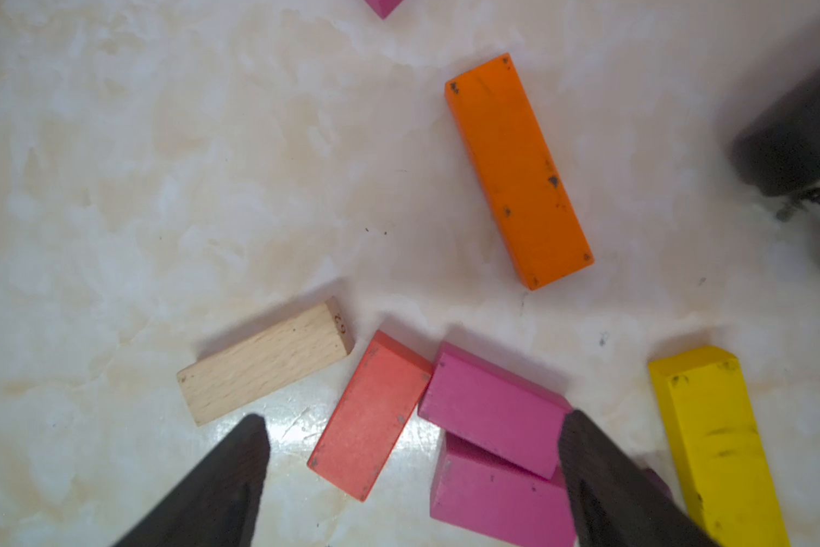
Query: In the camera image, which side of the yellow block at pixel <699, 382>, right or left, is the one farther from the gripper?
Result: right
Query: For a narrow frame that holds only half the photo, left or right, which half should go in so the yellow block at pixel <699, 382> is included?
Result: right
